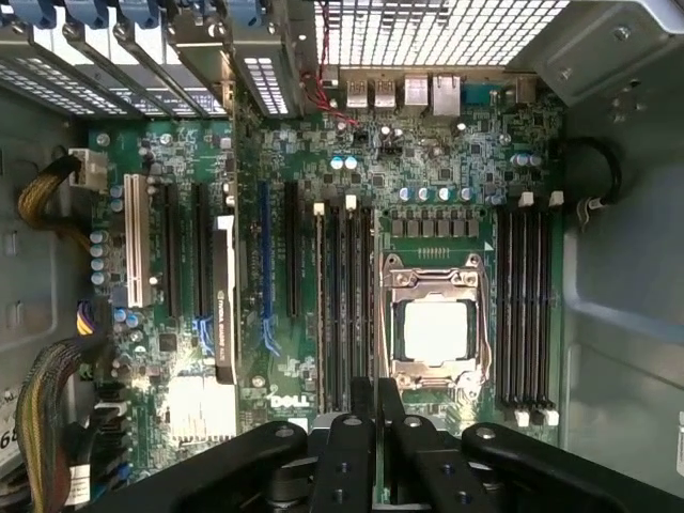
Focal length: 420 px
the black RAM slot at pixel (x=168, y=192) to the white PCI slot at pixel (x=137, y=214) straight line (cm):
2.3
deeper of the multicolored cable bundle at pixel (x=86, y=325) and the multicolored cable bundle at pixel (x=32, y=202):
multicolored cable bundle at pixel (x=86, y=325)
